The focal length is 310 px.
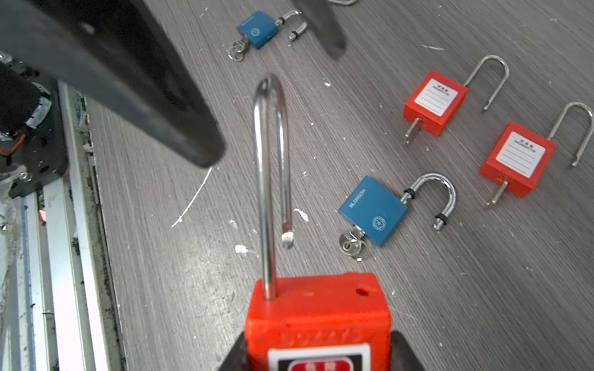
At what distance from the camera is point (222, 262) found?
0.919 feet

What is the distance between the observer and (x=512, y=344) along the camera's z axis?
210 mm

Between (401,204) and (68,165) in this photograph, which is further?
(68,165)

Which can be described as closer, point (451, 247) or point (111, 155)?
point (451, 247)

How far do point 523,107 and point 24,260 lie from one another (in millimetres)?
490

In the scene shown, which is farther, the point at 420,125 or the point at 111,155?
the point at 111,155

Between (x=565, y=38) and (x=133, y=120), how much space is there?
38.9 cm

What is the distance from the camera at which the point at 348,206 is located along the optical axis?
0.836 feet

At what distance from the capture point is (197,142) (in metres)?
0.086

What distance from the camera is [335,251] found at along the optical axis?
10.25 inches

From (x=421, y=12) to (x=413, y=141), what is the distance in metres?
0.157

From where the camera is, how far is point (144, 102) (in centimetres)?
7.9

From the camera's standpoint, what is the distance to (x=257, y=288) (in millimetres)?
95

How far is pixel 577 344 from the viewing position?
20.2cm

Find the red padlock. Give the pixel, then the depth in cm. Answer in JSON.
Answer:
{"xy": [318, 321], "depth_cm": 8.2}

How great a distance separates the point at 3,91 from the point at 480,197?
472mm

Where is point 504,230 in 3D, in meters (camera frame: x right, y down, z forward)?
(0.166, 0.034, 0.236)

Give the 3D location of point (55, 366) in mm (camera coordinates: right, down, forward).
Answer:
(-202, 142, 284)
